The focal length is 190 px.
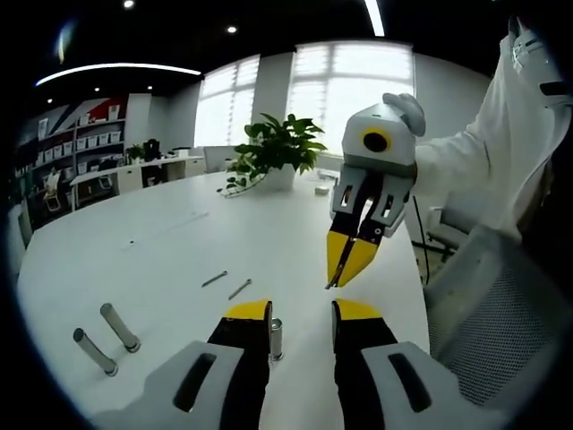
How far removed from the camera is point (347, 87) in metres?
2.039

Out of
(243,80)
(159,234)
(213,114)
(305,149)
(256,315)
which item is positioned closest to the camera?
(256,315)

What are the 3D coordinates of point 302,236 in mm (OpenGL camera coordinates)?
(8, -44, -446)

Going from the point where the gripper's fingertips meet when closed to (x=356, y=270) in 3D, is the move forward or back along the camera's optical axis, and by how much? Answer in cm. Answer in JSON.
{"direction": "forward", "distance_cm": 3.8}

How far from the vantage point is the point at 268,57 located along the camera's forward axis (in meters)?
2.287

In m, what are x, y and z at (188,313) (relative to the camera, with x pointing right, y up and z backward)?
(-0.145, -0.126, -0.195)

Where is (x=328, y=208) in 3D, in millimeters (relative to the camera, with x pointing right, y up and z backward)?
(107, 37, -684)

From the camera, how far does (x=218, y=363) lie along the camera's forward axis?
4.7cm

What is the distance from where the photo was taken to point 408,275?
324 millimetres

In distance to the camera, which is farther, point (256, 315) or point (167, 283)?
point (167, 283)

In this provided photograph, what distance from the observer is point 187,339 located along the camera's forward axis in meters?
0.158

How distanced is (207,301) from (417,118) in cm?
33.0

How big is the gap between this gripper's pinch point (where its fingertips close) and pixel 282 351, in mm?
108

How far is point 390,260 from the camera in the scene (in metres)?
0.377

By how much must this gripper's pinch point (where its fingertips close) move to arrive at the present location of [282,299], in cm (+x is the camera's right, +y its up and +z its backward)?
(-2.7, -5.7, -13.7)

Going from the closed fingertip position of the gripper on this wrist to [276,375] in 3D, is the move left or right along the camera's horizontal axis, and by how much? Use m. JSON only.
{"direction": "left", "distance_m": 0.026}

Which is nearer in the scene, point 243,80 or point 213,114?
point 243,80

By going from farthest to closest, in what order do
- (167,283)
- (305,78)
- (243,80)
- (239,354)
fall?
(243,80)
(305,78)
(167,283)
(239,354)

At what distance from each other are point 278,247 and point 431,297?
0.319 metres

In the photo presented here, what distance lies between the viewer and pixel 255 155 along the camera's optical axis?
0.808m

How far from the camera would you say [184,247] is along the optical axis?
337 millimetres

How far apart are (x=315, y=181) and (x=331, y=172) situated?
0.558 meters

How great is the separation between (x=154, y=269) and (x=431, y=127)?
2.626 meters

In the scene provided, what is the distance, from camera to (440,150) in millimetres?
208

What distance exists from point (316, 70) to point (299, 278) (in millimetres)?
2903

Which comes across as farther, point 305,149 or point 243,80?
point 243,80

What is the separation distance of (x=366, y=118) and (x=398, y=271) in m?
0.310
